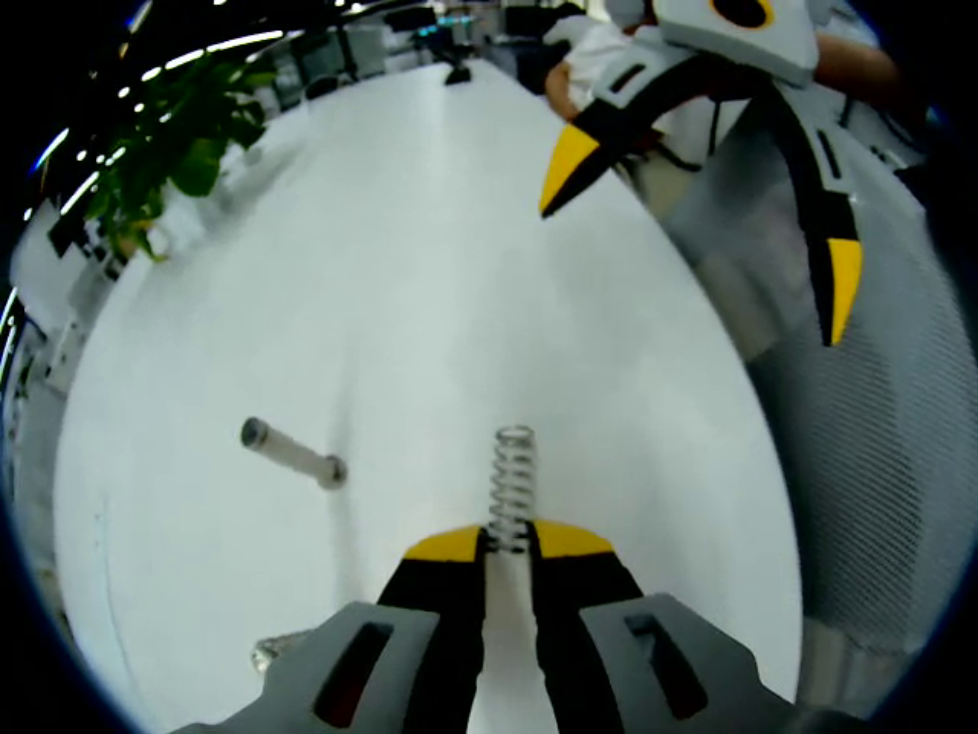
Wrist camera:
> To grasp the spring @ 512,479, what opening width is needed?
Close to 1.7 cm.
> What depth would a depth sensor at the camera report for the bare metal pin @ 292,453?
The depth is 10.2 cm.
